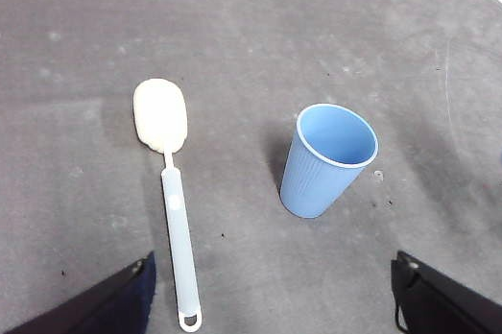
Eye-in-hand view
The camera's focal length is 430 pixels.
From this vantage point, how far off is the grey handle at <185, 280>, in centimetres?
Approximately 38.8 cm.
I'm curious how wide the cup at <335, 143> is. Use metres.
Approximately 0.072 m.
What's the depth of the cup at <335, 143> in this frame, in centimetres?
Approximately 46.3 cm.
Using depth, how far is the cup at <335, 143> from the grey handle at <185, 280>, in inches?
Approximately 8.1 in.
